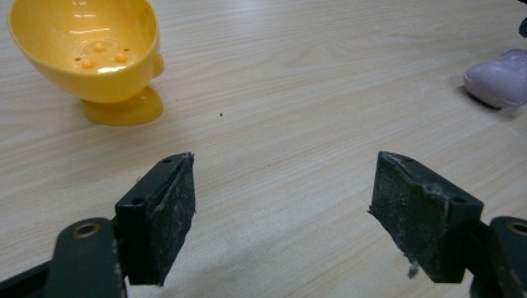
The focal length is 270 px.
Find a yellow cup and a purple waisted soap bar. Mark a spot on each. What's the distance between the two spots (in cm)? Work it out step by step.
Yellow cup: at (86, 40), depth ≈ 19.4 cm
Purple waisted soap bar: at (495, 80), depth ≈ 24.0 cm
Gap in the image plane ≈ 33.6 cm
Depth gap = 24.0 - 19.4 = 4.6 cm
Distance = √(gap in the image plane² + depth gap²) = √(33.6² + 4.6²) = 33.9 cm
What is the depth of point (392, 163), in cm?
8.7
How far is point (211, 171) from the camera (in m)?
0.167
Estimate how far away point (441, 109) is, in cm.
24.0
